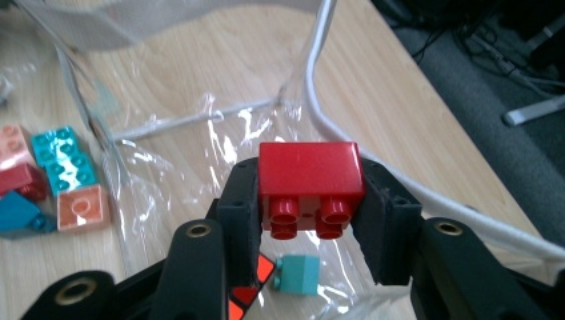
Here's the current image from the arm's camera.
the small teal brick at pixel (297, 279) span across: 3.2 cm
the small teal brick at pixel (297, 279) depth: 24.1 cm
